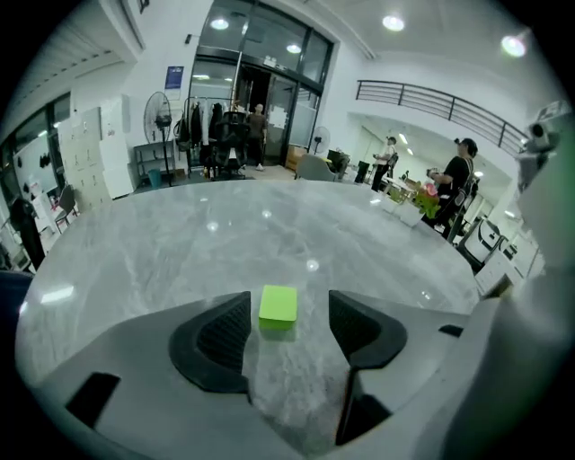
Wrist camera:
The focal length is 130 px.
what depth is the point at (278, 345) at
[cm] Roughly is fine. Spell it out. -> ten centimetres
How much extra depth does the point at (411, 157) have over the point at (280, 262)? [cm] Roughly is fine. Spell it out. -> three hundred sixty-six centimetres
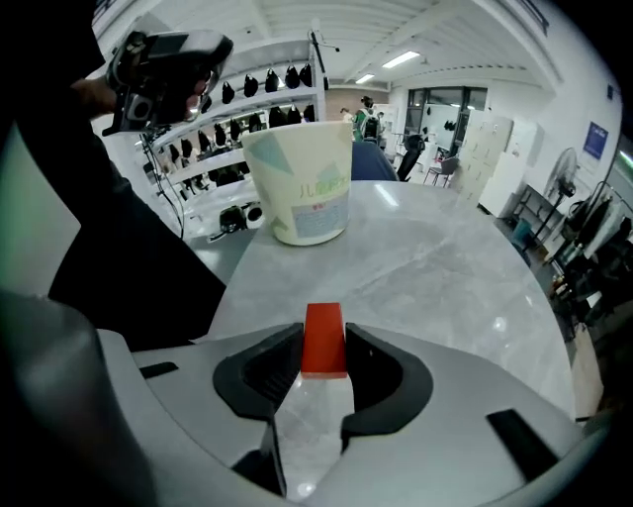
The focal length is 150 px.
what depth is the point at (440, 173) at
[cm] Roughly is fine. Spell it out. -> two hundred forty-two centimetres
